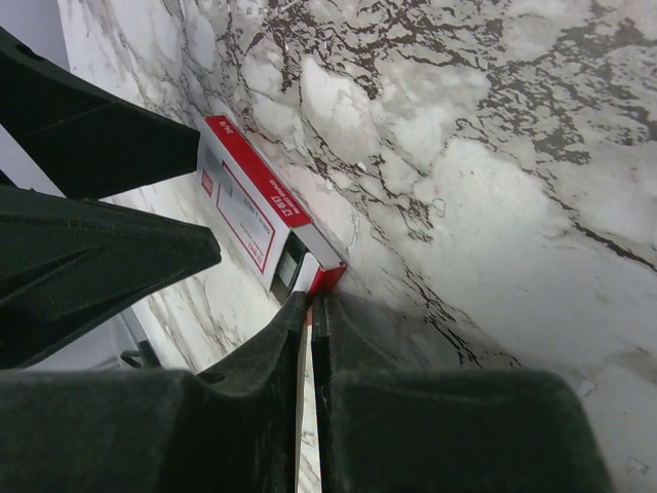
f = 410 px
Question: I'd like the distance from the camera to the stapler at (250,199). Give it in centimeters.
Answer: Maybe 15.8 cm.

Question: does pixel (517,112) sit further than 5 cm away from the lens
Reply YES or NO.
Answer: YES

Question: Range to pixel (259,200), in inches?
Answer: I'd say 6.0 in.

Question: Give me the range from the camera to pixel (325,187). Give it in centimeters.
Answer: Approximately 13.7 cm.

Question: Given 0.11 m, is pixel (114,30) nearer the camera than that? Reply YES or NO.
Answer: NO

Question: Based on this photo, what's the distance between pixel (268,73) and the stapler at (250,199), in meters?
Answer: 0.047 m or so.

